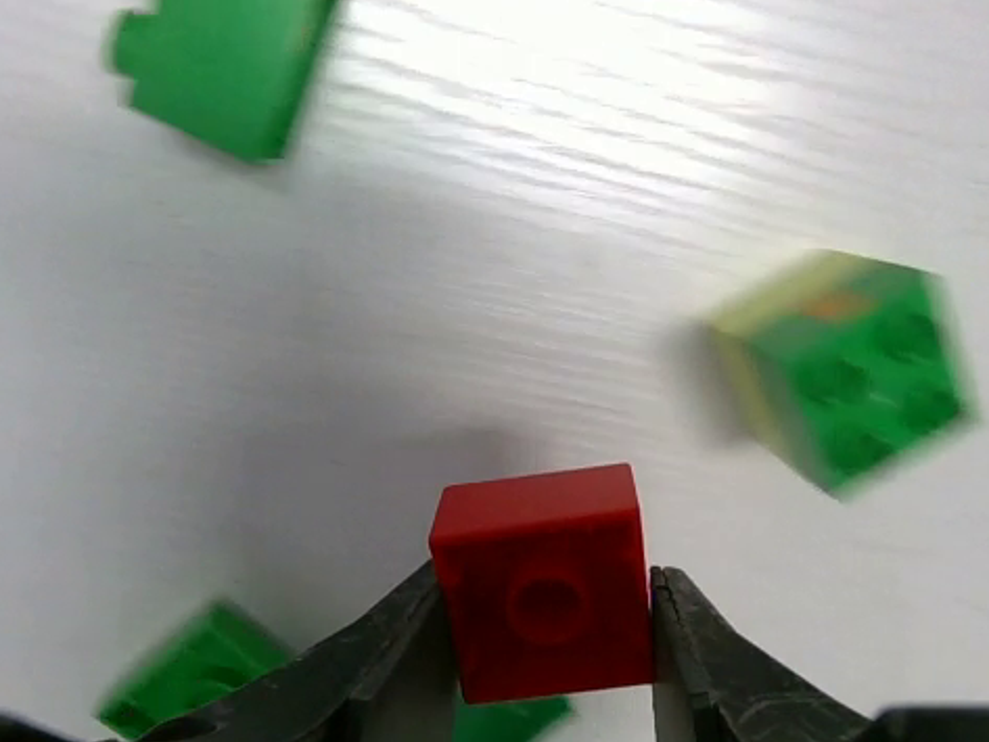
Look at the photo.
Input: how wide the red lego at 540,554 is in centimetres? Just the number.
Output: 3.1
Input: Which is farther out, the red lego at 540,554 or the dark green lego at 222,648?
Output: dark green lego
